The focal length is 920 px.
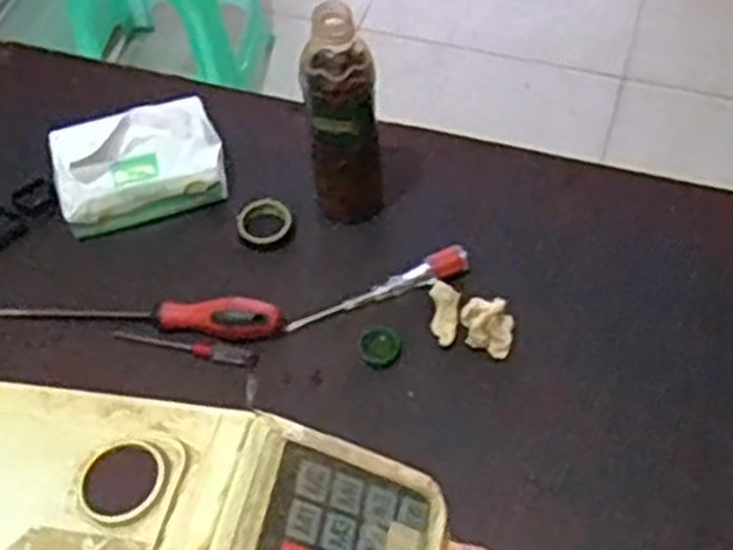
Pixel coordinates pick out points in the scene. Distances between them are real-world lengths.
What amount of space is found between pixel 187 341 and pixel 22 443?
35.5 cm

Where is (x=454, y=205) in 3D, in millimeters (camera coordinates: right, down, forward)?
(77, -61, 807)

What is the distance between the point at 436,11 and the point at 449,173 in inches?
49.34

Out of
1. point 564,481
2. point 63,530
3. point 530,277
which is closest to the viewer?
point 63,530

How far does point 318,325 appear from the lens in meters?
0.756

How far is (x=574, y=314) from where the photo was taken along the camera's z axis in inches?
29.98

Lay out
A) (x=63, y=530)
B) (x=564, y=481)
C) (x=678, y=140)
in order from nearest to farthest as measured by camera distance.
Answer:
(x=63, y=530) < (x=564, y=481) < (x=678, y=140)

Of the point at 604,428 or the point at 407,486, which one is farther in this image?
the point at 604,428

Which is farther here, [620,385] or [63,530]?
[620,385]

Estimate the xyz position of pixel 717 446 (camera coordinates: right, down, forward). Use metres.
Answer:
(0.266, 0.130, 0.697)

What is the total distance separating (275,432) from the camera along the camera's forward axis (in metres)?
0.382

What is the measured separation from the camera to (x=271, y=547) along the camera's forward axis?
1.168 ft

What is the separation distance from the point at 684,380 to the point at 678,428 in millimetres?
43

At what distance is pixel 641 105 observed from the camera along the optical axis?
1.901m

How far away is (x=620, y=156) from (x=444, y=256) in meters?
1.356

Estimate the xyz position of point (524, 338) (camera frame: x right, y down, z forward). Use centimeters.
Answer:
(12.9, 5.2, 74.8)

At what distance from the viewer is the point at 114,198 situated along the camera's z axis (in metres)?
0.794

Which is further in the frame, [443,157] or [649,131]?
[649,131]

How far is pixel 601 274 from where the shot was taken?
0.780m

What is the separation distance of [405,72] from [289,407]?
143.5 centimetres

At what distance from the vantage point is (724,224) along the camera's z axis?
0.803 meters

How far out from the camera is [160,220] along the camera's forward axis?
32.36 inches

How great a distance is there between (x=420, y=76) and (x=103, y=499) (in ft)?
5.743
